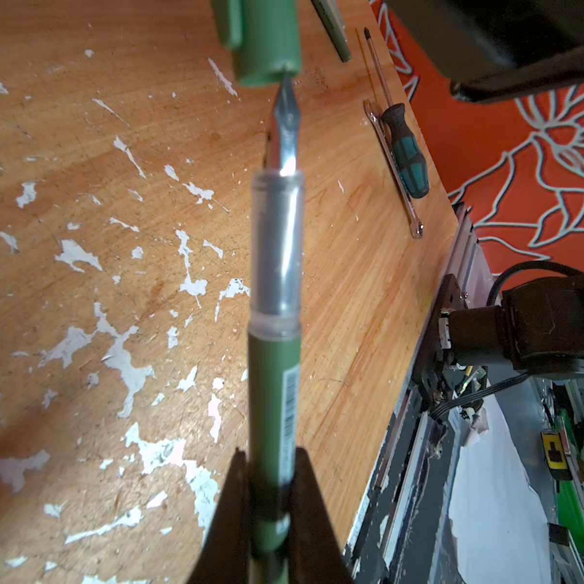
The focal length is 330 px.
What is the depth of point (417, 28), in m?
0.080
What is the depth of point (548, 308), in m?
0.311
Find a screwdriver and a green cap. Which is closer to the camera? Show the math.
Screwdriver: pixel (406, 151), depth ≈ 39.4 cm
Green cap: pixel (266, 40), depth ≈ 5.5 cm
Depths: 5.5 < 39.4
Closer to the camera: green cap
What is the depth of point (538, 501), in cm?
55.4
